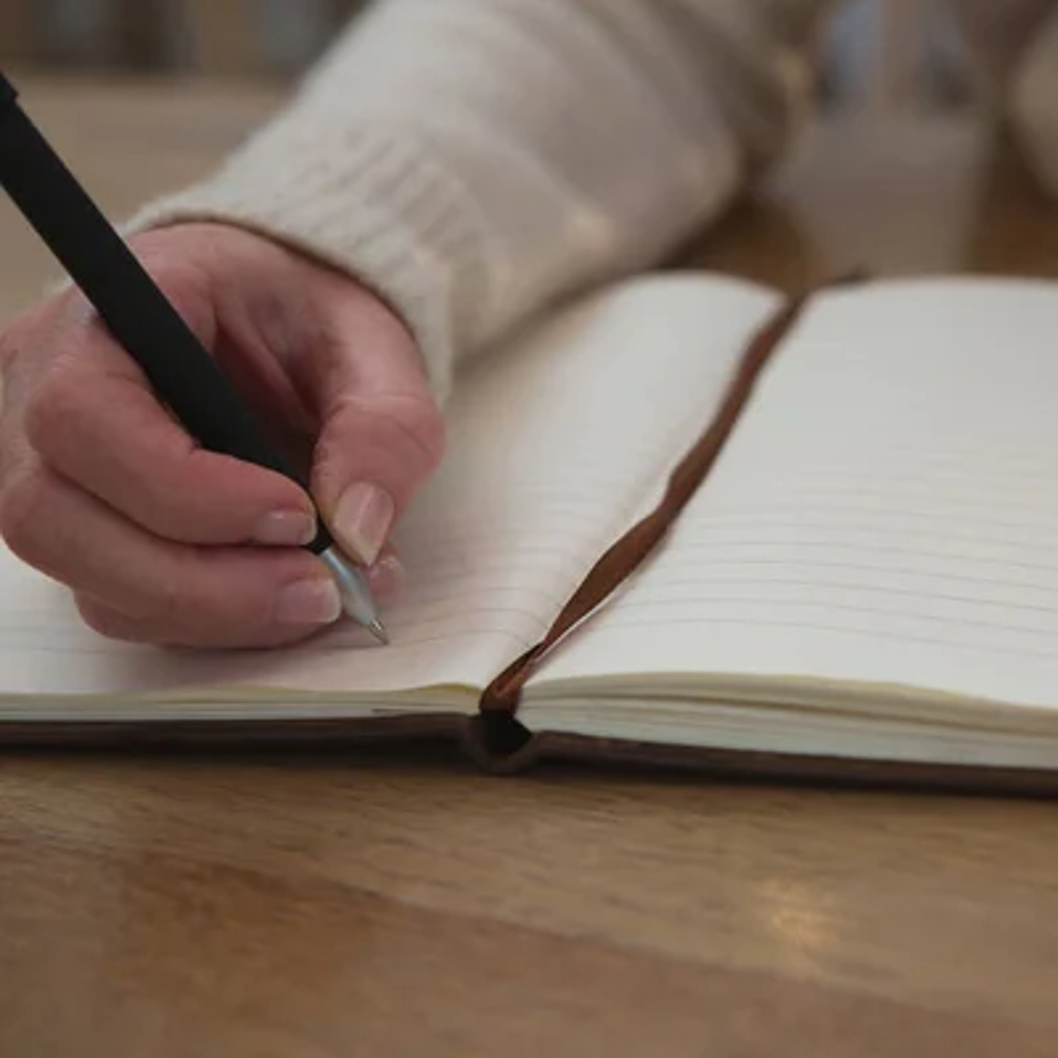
estimated depth of the ribbed sweater cuff at <347, 218> - 0.50 m
farther target (the surface at <612, 199>, the surface at <771, 768>) - the surface at <612, 199>
the surface at <752, 837> range from camera - 0.40 m
the surface at <223, 466> distance to camera - 0.41 m
the surface at <752, 837> to the ribbed sweater cuff at <347, 218> dist - 0.17 m
Distance (the surface at <771, 768>, the surface at <223, 466>) - 0.10 m
